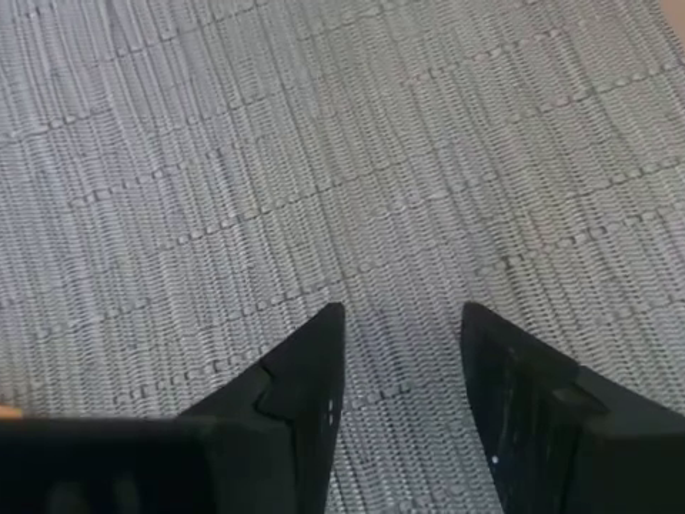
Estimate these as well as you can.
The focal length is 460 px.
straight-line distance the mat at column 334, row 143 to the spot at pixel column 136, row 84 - 6 centimeters.
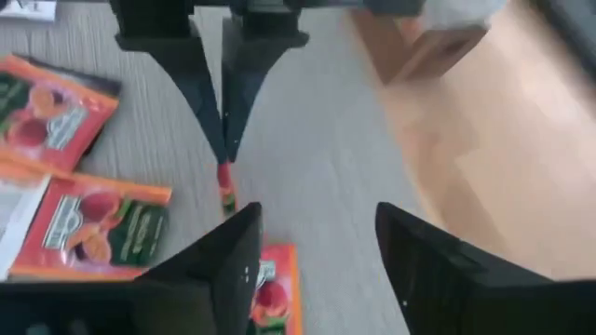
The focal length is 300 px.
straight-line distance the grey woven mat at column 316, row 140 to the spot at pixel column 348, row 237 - 8 centimeters.
